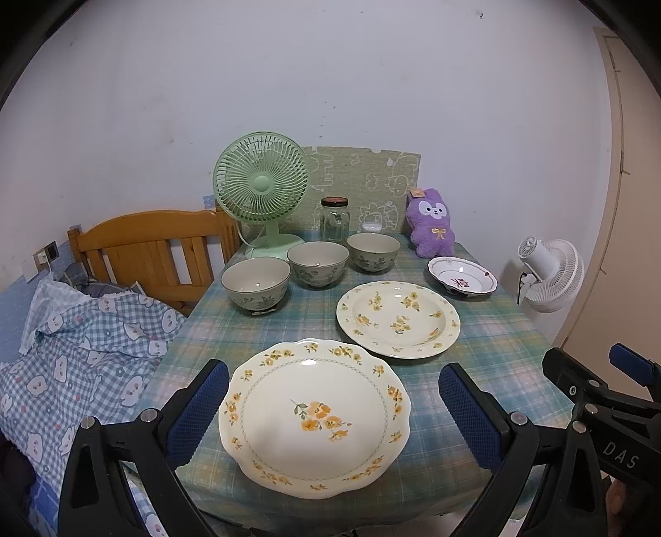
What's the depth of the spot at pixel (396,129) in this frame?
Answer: About 0.621 m
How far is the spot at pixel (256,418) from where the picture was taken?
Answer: About 0.256 m
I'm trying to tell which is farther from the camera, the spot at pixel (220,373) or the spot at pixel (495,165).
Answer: The spot at pixel (495,165)
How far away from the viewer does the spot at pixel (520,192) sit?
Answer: About 0.693 m
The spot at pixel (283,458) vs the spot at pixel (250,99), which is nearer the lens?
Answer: The spot at pixel (283,458)
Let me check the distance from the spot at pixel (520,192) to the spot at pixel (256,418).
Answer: About 1.017 m
